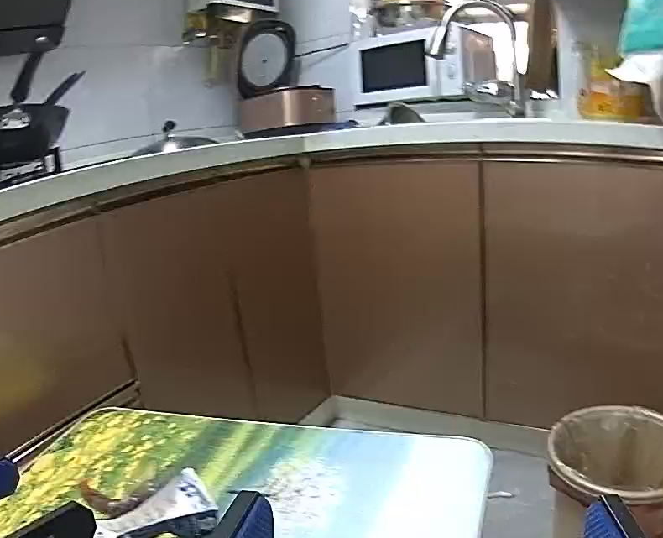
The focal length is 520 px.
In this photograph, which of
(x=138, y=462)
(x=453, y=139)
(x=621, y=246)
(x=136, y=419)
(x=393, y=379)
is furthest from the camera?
(x=393, y=379)

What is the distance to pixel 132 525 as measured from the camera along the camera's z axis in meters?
0.394

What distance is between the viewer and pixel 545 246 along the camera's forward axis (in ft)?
3.340

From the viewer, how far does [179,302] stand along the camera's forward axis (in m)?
0.983

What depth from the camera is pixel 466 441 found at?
511mm

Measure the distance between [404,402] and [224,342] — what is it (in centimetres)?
51.6

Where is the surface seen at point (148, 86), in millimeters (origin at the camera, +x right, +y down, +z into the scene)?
(-596, -595, 1517)

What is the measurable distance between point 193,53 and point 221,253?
3.123ft

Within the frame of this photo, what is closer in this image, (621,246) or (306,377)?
(621,246)

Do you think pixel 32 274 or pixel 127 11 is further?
pixel 127 11

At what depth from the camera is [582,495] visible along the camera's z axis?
65.8 centimetres

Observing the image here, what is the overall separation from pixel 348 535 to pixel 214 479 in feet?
0.586

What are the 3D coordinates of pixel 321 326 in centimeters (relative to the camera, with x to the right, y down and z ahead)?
(-2.8, 15.4, 138.9)

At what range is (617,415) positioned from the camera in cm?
81.6

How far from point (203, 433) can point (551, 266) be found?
77.4 cm

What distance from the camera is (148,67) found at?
1507mm

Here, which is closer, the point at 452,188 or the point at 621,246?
the point at 621,246

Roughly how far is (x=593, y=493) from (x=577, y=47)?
1.262 m

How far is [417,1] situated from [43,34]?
1.176 m

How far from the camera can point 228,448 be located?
0.572m

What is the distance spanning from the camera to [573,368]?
3.418 ft

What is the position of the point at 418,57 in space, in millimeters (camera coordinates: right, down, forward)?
(255, -706, 1598)

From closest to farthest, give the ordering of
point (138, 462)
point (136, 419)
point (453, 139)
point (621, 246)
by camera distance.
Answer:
point (138, 462) < point (136, 419) < point (621, 246) < point (453, 139)
